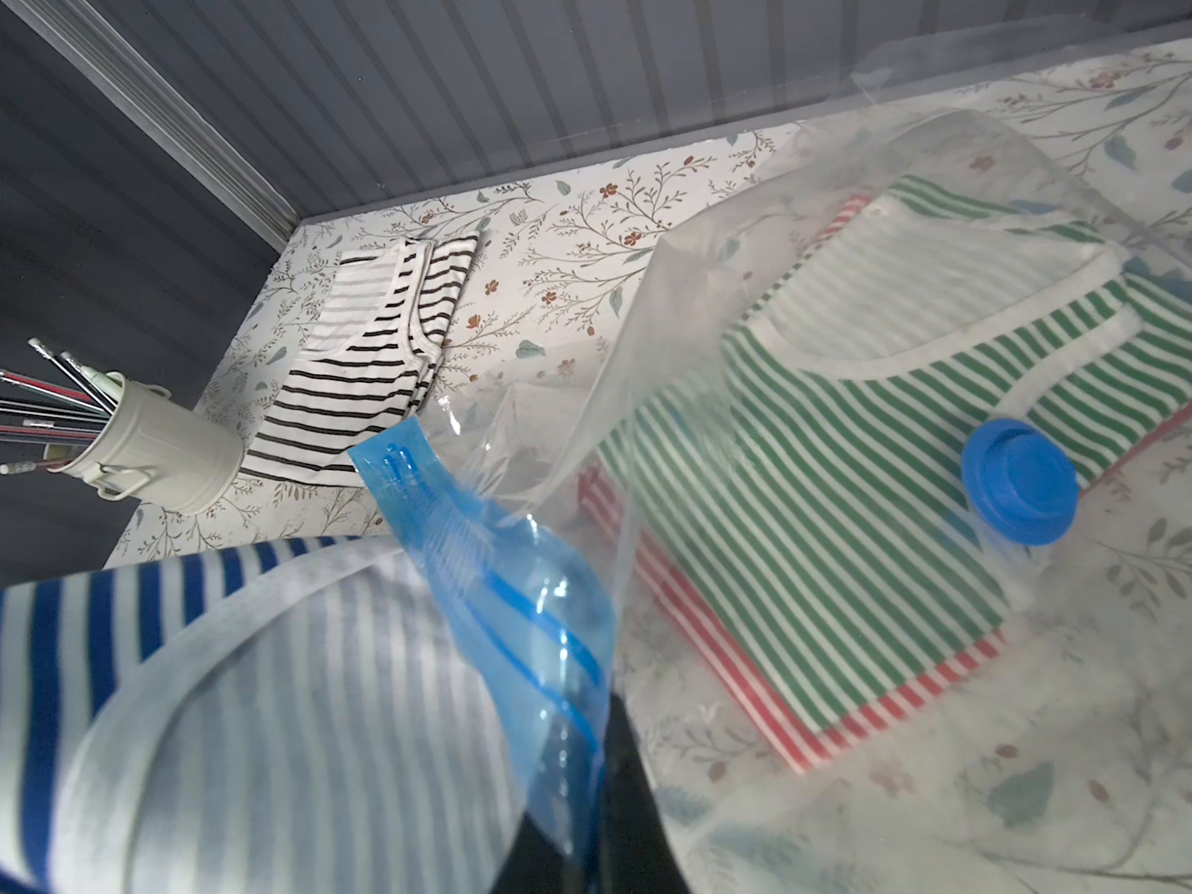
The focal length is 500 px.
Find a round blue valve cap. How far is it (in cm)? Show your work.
Pixel: (1018, 473)
Opposite edges: (982, 518), (1056, 444)
Apparent size = √((1056 − 982)² + (518 − 444)²) = 105 px
True size ≈ 4.3 cm
Distance from the camera = focal length × true size / apparent size = 500 × 4.3 / 105 = 20.5 cm
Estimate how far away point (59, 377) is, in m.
0.485
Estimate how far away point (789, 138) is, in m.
0.438
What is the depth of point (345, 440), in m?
0.477
